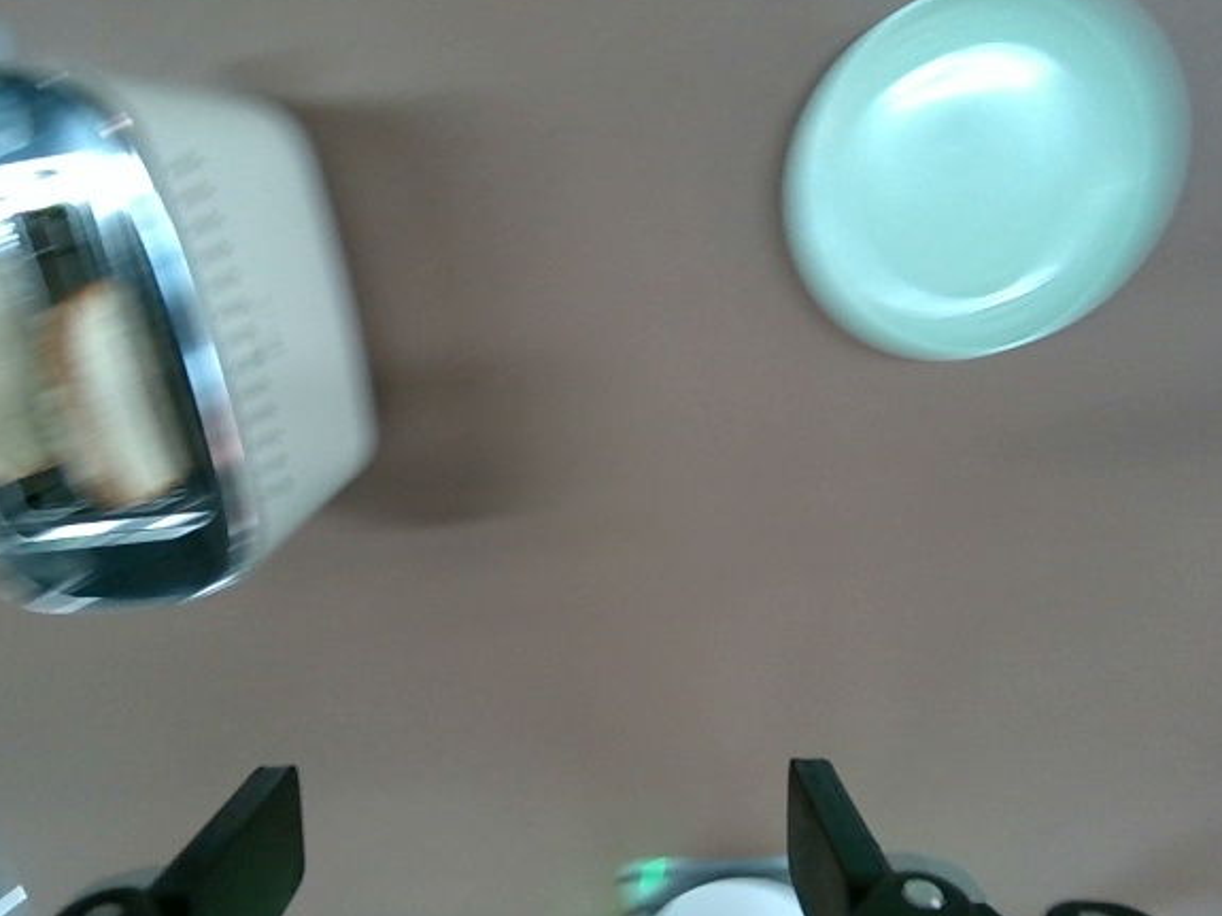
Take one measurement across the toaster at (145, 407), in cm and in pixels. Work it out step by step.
Real size: about 24.5 cm
Edges: (145, 83), (145, 604)
Size in pixels = 604 - 83 = 521 px
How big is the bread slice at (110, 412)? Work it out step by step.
Real size: about 9.4 cm
Edges: (76, 294), (137, 502)
Size in pixels = sqrt((137 - 76)^2 + (502 - 294)^2) = 217 px
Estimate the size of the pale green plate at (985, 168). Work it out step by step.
Real size: about 19.7 cm
Edges: (908, 7), (1067, 325)
Size in pixels = sqrt((1067 - 908)^2 + (325 - 7)^2) = 356 px
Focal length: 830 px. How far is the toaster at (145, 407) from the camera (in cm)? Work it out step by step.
Distance = focal length * real size / size in pixels = 830 * 24.5 / 521 = 39.0 cm
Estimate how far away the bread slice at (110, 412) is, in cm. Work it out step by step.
Distance = focal length * real size / size in pixels = 830 * 9.4 / 217 = 36.0 cm
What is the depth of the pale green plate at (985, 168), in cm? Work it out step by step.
Distance = focal length * real size / size in pixels = 830 * 19.7 / 356 = 45.9 cm
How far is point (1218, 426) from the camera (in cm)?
50.4
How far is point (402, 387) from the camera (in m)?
0.548
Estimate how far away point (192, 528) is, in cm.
39.4
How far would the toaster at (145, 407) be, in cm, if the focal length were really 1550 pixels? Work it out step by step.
Distance = focal length * real size / size in pixels = 1550 * 24.5 / 521 = 72.9 cm
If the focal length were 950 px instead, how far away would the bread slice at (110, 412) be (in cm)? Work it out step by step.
Distance = focal length * real size / size in pixels = 950 * 9.4 / 217 = 41.2 cm
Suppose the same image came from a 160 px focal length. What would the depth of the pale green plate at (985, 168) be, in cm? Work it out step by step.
Distance = focal length * real size / size in pixels = 160 * 19.7 / 356 = 8.9 cm
